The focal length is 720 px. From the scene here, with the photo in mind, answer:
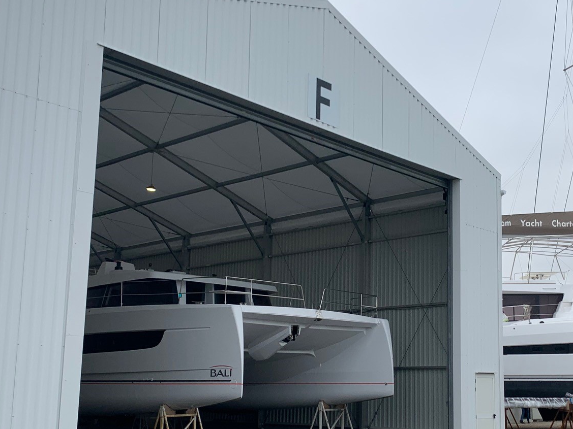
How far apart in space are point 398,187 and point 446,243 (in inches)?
65.8

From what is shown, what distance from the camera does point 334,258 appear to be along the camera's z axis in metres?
18.3

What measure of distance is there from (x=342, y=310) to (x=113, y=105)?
25.8 ft

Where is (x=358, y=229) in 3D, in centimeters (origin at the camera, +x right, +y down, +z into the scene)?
(176, 36, 1747)

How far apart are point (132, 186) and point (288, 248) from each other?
4303mm

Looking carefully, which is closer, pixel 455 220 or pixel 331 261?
pixel 455 220

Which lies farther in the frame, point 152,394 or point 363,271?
point 363,271

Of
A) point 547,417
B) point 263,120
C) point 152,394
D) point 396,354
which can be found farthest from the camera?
point 547,417

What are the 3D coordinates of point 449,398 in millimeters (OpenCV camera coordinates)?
(3255, 3686, 13961)

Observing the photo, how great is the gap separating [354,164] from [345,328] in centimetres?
356

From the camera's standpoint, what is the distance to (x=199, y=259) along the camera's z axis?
2191cm

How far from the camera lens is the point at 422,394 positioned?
15.5 m

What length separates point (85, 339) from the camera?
15928mm

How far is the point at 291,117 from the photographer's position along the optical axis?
11312 millimetres

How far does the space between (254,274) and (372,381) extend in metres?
6.70

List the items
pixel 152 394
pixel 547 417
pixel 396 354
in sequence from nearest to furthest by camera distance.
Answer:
pixel 152 394 < pixel 396 354 < pixel 547 417

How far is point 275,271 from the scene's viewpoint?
19862 mm

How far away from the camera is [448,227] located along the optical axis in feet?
48.0

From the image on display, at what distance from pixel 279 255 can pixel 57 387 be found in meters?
11.9

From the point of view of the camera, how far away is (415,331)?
16.0m

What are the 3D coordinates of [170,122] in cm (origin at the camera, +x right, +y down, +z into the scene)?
(-212, -170, 1392)

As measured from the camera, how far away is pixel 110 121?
14.2 metres

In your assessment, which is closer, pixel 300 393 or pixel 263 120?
pixel 263 120
